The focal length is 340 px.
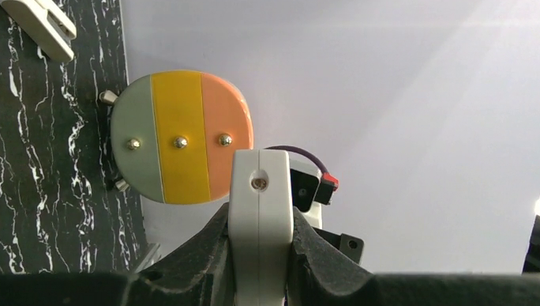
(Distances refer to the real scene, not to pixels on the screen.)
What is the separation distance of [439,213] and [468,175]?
0.112 m

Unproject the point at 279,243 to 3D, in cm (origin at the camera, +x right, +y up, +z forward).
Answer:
(0.3, -2.9, 10.7)

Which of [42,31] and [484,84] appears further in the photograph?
[484,84]

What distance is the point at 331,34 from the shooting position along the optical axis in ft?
2.521

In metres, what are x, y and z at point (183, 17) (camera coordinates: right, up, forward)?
(-0.192, 0.300, 0.765)

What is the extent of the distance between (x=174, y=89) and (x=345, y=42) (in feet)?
1.358

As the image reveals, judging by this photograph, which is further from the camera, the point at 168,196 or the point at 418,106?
the point at 418,106

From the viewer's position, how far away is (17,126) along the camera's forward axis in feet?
1.211

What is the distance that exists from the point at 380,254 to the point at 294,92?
0.454 meters

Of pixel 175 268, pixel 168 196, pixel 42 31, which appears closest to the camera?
pixel 175 268

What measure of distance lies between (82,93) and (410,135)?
2.206ft

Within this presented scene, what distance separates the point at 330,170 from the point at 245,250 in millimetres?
719

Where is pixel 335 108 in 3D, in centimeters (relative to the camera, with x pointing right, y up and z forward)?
(15.0, 10.0, 78.9)

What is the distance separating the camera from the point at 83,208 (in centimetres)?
49.7

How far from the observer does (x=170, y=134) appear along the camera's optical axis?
56.4cm

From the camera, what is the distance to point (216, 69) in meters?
0.779

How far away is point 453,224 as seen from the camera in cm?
83.3

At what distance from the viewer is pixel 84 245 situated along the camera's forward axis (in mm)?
493

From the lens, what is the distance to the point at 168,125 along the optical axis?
22.08 inches

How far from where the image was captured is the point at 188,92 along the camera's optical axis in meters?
0.554

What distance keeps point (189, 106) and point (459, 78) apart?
0.607 meters

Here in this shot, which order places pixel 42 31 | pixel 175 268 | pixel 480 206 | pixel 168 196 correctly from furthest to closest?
pixel 480 206
pixel 168 196
pixel 42 31
pixel 175 268

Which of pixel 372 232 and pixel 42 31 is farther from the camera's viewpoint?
pixel 372 232
